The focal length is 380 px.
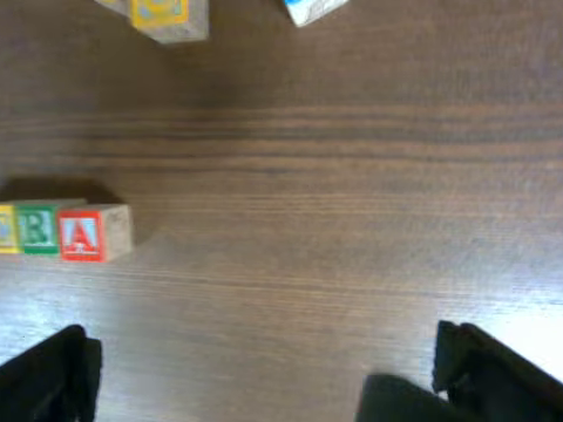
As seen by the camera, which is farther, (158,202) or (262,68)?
(158,202)

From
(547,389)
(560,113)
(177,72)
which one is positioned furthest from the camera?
(177,72)

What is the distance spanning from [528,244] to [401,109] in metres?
0.093

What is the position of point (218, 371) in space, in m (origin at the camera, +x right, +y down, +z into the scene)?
(-0.041, 0.103, 0.242)

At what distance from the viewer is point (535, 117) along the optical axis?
0.635 feet

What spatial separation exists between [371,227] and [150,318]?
152mm

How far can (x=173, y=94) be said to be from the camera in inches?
8.65

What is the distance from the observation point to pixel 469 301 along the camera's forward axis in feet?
0.693

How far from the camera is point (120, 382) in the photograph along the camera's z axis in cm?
25.6

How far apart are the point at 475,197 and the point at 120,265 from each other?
213mm

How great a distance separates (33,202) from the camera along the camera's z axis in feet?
0.758

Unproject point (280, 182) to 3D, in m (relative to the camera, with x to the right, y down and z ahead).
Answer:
(-0.001, -0.016, 0.217)

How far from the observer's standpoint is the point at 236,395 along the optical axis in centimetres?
24.3

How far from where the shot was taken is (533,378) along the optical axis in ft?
0.227

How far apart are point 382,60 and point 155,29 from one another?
119 mm

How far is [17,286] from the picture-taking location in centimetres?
25.9

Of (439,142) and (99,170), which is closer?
(439,142)
